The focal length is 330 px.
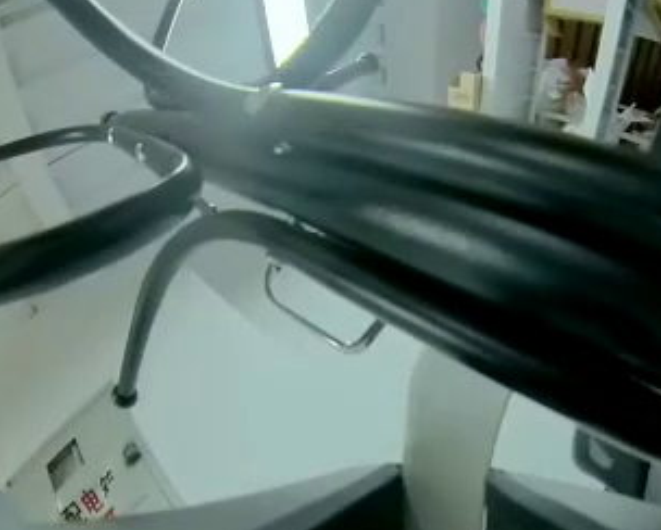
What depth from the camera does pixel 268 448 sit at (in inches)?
26.12

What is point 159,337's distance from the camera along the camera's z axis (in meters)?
1.007

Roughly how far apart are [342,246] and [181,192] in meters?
0.079

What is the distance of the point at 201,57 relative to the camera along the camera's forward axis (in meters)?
1.464

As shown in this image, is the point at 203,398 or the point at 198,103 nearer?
the point at 198,103

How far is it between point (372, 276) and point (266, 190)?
0.140 feet

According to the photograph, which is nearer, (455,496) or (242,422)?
(455,496)

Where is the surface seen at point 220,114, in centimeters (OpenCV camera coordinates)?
(-3.7, -4.8, 10.8)

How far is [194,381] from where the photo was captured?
0.849 m

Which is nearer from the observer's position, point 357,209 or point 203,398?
point 357,209

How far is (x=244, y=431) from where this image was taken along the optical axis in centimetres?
70.8

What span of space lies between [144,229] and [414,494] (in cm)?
11.8

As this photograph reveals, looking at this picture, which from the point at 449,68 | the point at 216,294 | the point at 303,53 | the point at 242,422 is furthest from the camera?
the point at 449,68

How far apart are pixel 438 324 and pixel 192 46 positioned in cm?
181.0

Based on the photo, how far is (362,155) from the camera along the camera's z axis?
72 mm

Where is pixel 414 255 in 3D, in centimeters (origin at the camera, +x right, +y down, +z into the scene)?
(1.7, -0.2, 6.7)

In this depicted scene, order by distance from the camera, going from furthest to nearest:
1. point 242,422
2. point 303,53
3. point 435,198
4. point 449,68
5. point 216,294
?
point 449,68, point 216,294, point 242,422, point 303,53, point 435,198

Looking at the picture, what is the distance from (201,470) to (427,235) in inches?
31.32

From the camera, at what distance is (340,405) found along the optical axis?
713mm

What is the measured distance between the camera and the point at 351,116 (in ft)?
0.246

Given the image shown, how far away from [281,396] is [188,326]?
0.418 metres

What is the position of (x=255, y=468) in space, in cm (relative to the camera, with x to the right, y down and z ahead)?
(-17.7, 40.8, 63.4)

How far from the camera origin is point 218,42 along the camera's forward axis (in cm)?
147.5
